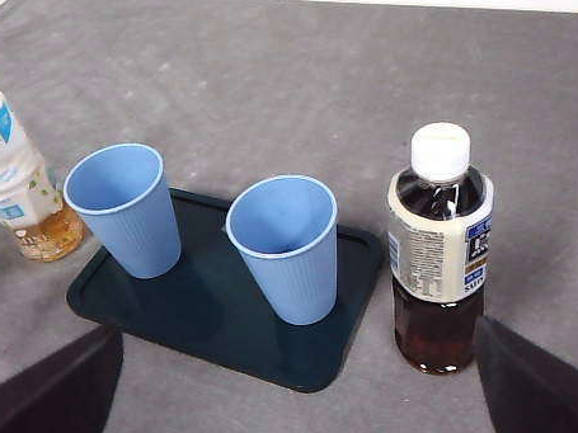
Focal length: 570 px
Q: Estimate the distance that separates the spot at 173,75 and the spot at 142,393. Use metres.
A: In the real scene, the spot at 173,75 and the spot at 142,393 are separated by 0.439 m, point to point.
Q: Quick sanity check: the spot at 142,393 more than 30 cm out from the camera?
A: Yes
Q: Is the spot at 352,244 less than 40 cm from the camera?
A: No
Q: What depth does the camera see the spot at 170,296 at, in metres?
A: The z-distance from the camera to the spot at 170,296 is 0.513 m.
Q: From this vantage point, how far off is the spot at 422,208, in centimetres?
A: The spot at 422,208 lies at roughly 31.7 cm from the camera.
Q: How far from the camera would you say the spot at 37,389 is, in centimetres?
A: In camera coordinates, the spot at 37,389 has a depth of 9.2 cm.
